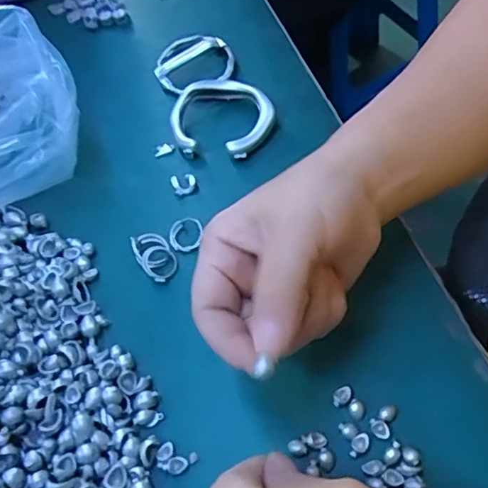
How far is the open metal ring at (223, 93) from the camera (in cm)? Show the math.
Edges: (170, 119), (276, 119)
Physical span: about 7.3 cm
Apparent span = 276 - 170 = 106 px
Focal length: about 570 px
Distance from the camera = focal length * physical span / apparent span = 570 * 7.3 / 106 = 39.3 cm
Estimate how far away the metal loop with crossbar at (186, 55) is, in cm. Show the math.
Edges: (155, 76), (231, 50)
Physical span: about 6.1 cm
Apparent span = sqrt((231 - 155)^2 + (76 - 50)^2) = 80 px
Distance from the camera = focal length * physical span / apparent span = 570 * 6.1 / 80 = 43.5 cm
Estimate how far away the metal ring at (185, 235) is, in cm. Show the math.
Edges: (185, 218), (185, 253)
Physical span: about 2.2 cm
Apparent span = 253 - 218 = 35 px
Distance from the camera = focal length * physical span / apparent span = 570 * 2.2 / 35 = 35.8 cm
